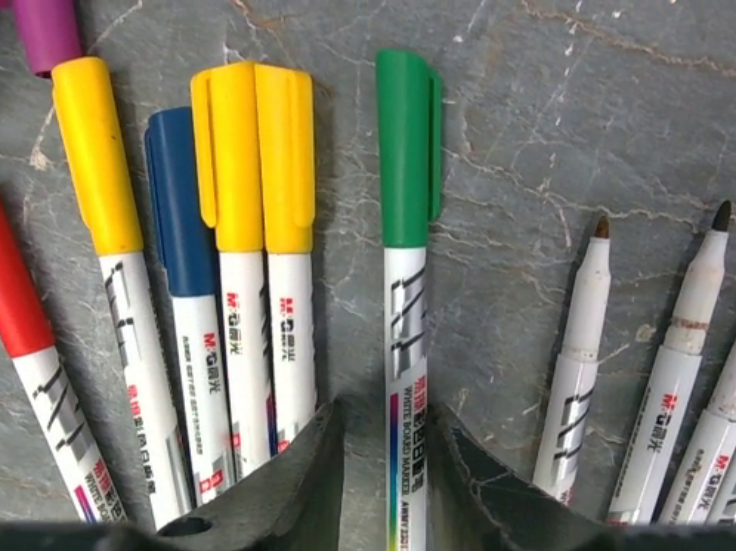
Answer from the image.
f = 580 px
Give your best guess for how wide the yellow pen cap at pixel (222, 89) is. (in m) -> 0.013
I'd like the distance from the camera to the yellow pen cap at pixel (222, 89). (in m) -> 0.121
length the yellow pen cap at pixel (222, 89) please
(in m) -> 0.038
